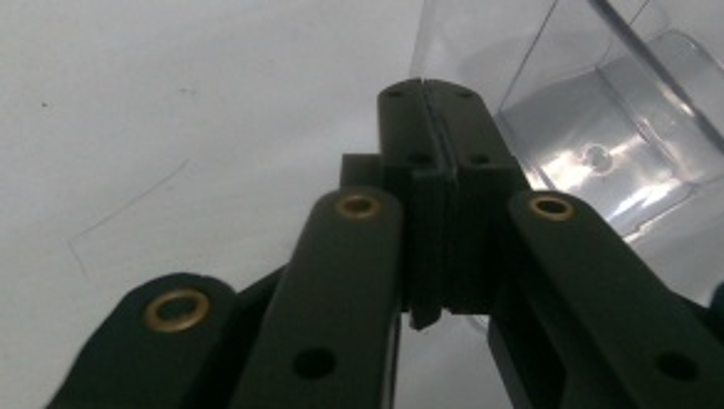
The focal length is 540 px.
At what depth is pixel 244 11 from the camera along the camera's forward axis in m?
0.179

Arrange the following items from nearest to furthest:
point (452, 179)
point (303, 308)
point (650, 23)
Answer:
1. point (303, 308)
2. point (452, 179)
3. point (650, 23)

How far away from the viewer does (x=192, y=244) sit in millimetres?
147

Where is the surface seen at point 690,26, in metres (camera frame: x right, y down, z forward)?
(0.126, -0.069, 0.196)

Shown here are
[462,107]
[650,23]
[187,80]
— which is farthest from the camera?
[650,23]

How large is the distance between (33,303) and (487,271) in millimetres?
115

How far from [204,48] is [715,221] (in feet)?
0.552

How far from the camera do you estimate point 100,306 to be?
0.139 meters

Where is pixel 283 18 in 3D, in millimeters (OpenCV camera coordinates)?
(-26, -63, 179)

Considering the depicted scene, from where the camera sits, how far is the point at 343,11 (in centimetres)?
18.2

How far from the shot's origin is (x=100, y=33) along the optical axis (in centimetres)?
17.2

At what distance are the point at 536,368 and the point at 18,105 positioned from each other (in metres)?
0.160

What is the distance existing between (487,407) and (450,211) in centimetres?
7.0

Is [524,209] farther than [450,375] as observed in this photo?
No

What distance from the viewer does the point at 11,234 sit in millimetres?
145

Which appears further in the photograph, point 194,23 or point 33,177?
point 194,23

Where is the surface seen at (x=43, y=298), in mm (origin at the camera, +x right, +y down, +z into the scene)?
(-80, 24, 139)

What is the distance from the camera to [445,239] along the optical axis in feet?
0.293

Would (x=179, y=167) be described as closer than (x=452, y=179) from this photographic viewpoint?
No

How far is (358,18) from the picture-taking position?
0.594 ft

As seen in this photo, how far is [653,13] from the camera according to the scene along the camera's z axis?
0.199 metres

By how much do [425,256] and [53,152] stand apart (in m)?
0.120

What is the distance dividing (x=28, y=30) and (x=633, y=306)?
0.188 m
